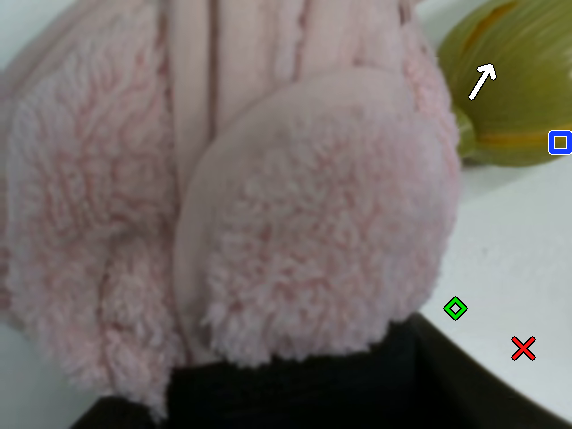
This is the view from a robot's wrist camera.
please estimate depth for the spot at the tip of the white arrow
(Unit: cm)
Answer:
I'd say 14 cm.
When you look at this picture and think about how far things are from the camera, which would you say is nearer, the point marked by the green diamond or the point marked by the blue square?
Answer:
Should be the point marked by the blue square.
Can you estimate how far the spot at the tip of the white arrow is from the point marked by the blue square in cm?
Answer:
Approximately 3 cm.
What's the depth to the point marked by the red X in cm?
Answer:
It's 17 cm away.
